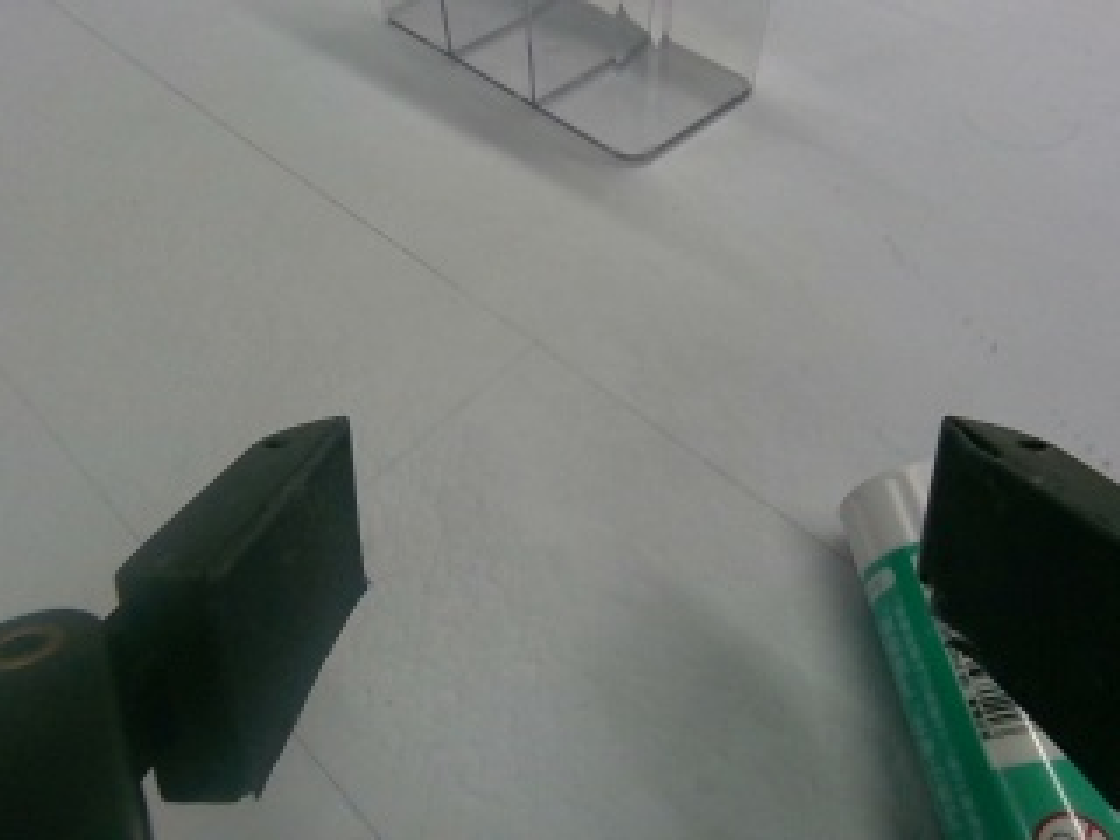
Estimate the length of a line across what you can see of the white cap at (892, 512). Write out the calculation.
Physical size ≈ 1.3 cm
Opposite edges: (875, 478), (908, 544)
Apparent size = √((908 − 875)² + (544 − 478)²) = 74 px
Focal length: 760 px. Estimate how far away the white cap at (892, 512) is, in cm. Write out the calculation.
Distance = focal length × physical size ÷ apparent size = 760 × 1.3 ÷ 74 = 13.4 cm
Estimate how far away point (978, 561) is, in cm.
8.5
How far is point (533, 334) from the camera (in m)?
0.19
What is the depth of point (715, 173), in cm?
22.0
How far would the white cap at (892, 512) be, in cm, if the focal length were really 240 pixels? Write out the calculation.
Distance = focal length × physical size ÷ apparent size = 240 × 1.3 ÷ 74 = 4.2 cm
